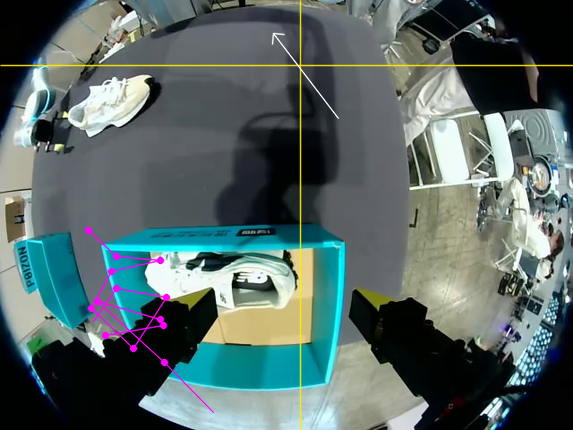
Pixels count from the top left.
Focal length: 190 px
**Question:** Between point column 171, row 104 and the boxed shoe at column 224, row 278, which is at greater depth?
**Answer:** point column 171, row 104

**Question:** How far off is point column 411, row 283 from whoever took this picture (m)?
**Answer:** 1.304 meters

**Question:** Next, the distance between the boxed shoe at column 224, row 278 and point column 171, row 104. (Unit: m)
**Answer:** 0.380 meters

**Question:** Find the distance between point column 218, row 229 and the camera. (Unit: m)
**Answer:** 0.315 meters

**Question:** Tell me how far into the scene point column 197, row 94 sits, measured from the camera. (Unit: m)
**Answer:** 0.309 meters

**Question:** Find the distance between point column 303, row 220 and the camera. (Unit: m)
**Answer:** 0.357 meters

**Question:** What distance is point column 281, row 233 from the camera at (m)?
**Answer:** 0.274 meters

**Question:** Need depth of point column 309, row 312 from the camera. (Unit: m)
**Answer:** 0.380 meters

